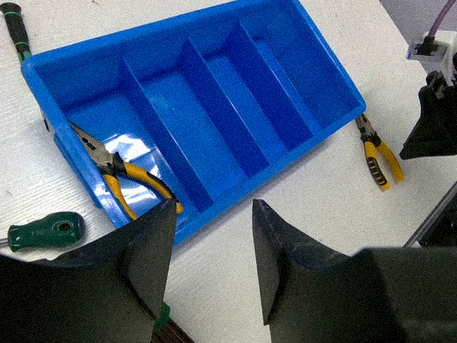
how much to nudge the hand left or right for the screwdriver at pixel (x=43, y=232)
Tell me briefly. Estimate: 156 mm left.
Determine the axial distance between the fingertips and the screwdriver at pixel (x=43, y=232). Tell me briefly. Approx. 34 mm.
